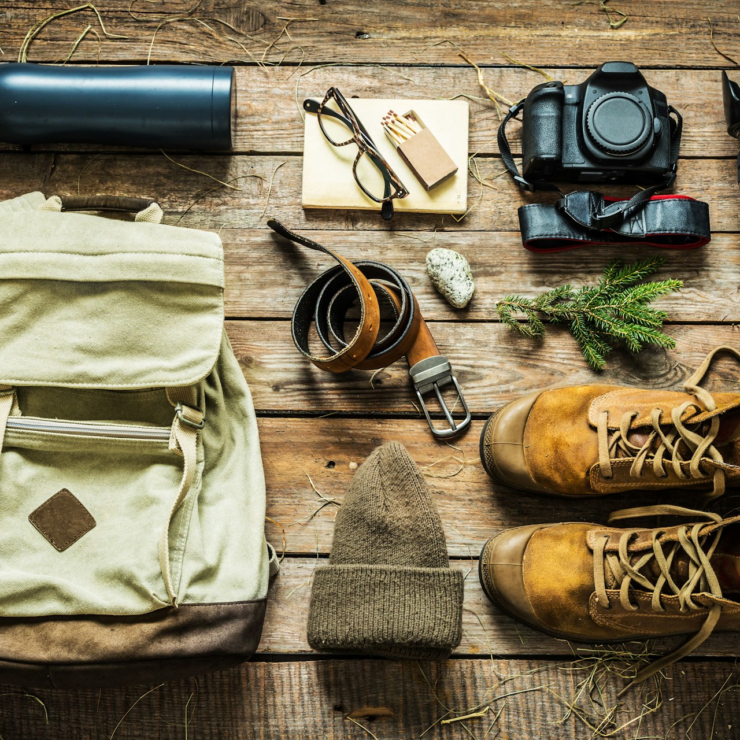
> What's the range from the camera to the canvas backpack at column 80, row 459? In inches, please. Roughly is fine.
Roughly 28 inches.
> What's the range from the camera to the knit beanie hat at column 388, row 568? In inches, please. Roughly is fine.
Roughly 29 inches.
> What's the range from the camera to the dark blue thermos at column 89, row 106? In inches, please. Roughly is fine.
Roughly 30 inches.
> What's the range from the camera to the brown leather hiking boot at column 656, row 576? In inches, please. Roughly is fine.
Roughly 28 inches.
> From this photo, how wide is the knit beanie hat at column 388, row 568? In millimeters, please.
Roughly 122 millimeters.
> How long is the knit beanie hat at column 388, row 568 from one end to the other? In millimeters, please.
Roughly 181 millimeters.
